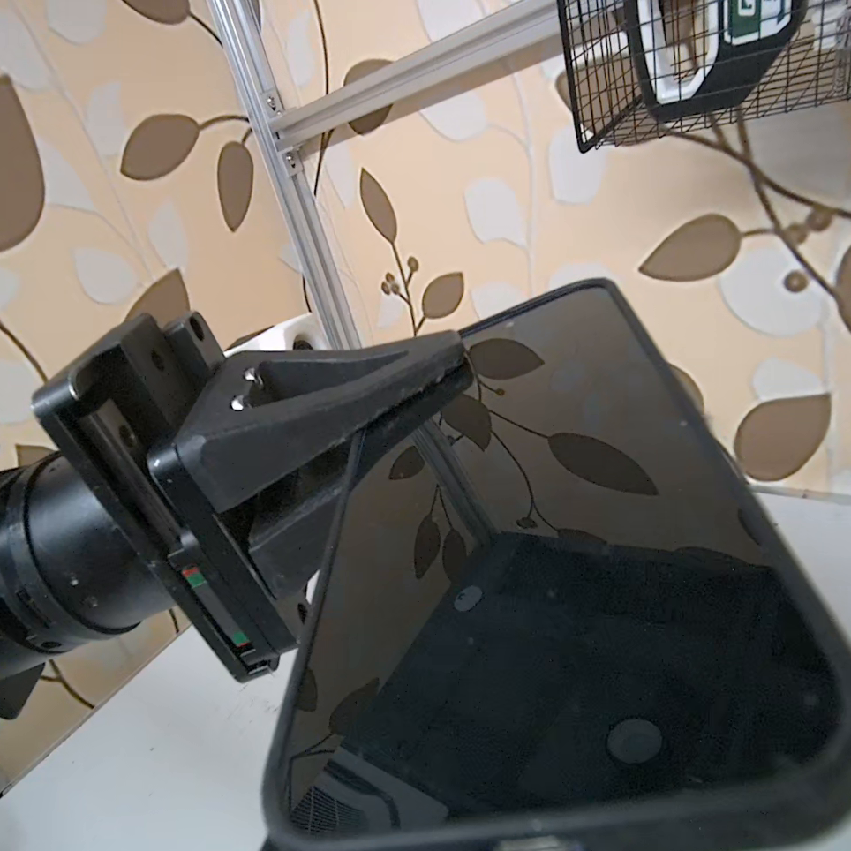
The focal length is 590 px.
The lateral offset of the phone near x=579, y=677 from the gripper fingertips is 2.7cm to the right.
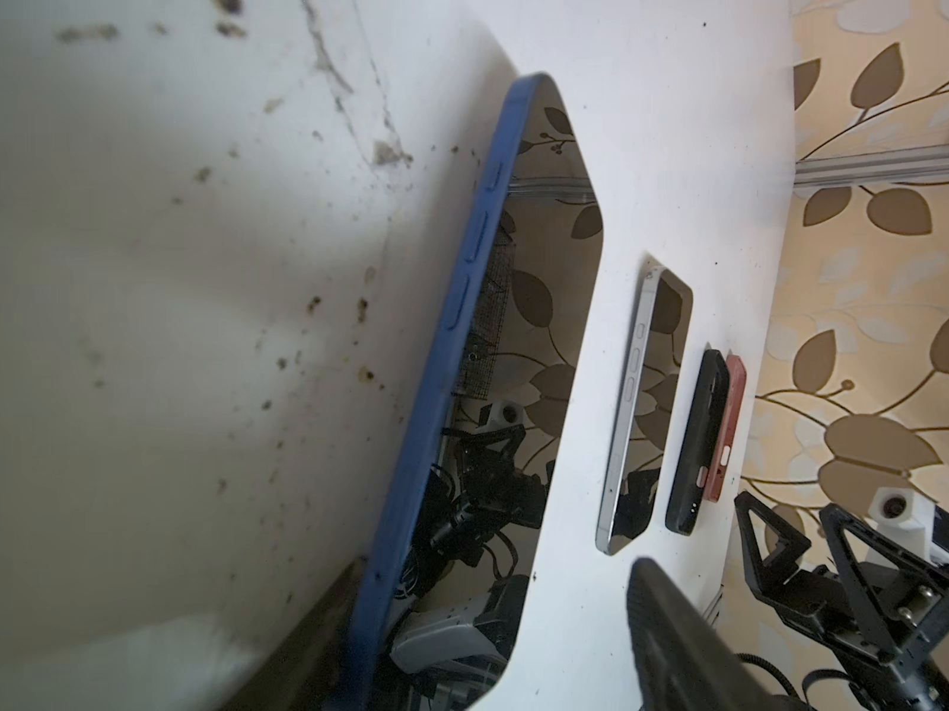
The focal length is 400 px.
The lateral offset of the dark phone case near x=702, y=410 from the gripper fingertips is 17.0cm to the right.
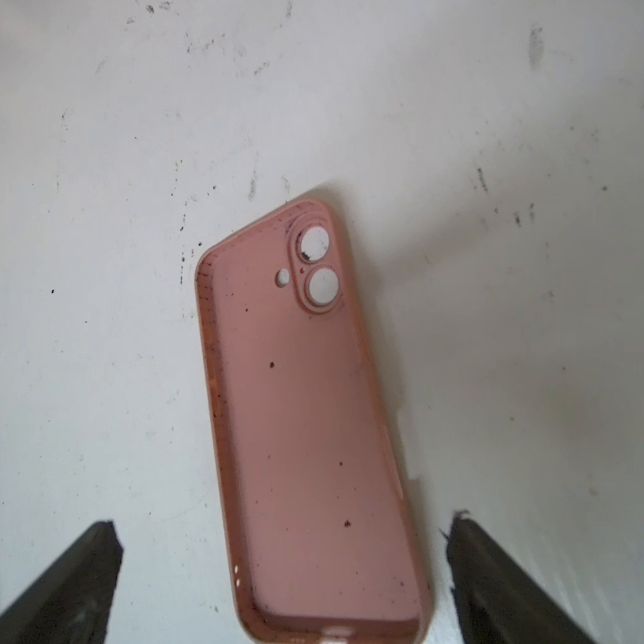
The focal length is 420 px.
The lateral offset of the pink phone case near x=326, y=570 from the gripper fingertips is 1.8cm to the right.
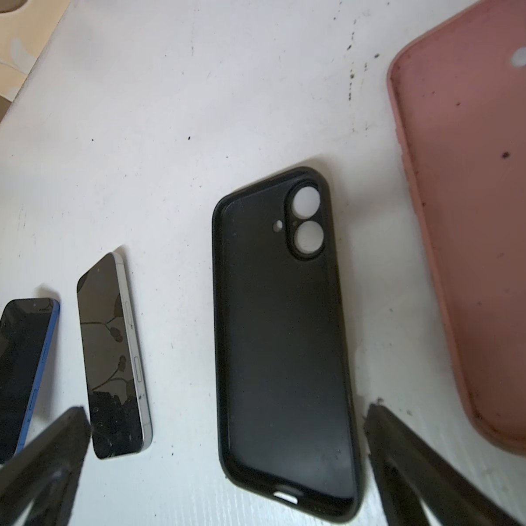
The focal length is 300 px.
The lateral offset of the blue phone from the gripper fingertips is 22.0cm to the left.
